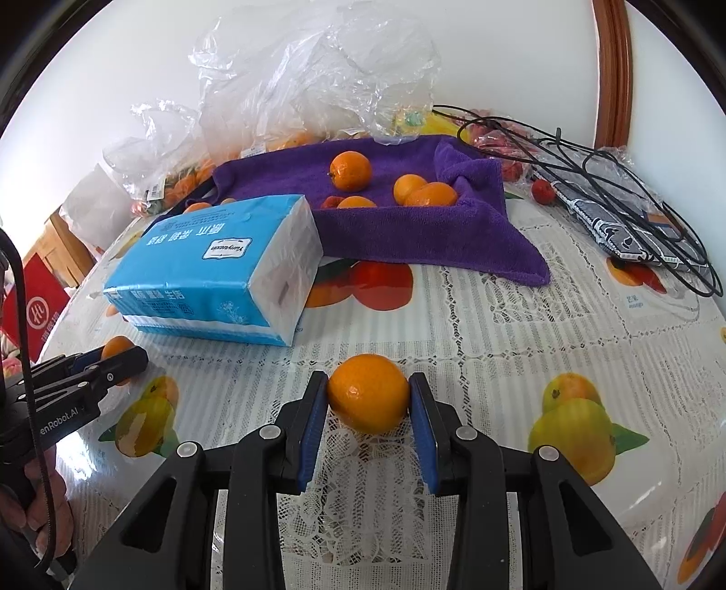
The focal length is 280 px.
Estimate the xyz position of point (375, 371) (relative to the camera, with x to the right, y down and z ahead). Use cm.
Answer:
(0.3, 2.4, 10.5)

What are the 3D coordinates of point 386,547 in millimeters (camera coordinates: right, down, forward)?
(7, 92, 78)

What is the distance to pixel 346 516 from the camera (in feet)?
0.294

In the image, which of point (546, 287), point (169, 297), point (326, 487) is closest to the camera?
point (326, 487)

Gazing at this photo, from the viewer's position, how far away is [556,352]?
0.130 meters

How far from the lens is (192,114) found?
0.808 feet

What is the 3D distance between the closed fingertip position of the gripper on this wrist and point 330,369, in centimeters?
2.6

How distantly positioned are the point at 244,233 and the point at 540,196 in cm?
27.5

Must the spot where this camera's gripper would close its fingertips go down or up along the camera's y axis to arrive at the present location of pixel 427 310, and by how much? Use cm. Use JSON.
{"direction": "up", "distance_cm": 3.5}

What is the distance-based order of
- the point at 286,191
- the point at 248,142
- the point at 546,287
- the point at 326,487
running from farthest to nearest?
1. the point at 248,142
2. the point at 286,191
3. the point at 546,287
4. the point at 326,487

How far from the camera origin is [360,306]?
0.559ft

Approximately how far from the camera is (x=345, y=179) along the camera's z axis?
0.827 ft

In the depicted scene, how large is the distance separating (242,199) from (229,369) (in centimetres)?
25.1

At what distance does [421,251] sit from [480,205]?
0.051 metres

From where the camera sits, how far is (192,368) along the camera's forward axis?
0.152m

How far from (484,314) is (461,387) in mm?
50

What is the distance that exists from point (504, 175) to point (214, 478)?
0.356m

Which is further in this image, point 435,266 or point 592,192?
point 592,192

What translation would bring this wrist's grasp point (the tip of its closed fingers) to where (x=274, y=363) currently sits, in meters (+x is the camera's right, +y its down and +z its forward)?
(-0.054, -0.005, 0.020)

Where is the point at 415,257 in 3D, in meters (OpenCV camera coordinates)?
(0.032, -0.034, 0.186)

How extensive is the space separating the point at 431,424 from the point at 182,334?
0.577 ft

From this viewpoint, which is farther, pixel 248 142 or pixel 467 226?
pixel 248 142

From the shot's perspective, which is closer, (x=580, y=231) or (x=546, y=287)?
(x=546, y=287)

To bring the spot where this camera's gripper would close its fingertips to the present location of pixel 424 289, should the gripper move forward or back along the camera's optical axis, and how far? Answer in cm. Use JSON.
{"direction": "forward", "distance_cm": 4.3}

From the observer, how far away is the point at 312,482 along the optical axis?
102 mm

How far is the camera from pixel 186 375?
0.148m

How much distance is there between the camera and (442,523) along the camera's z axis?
0.083m
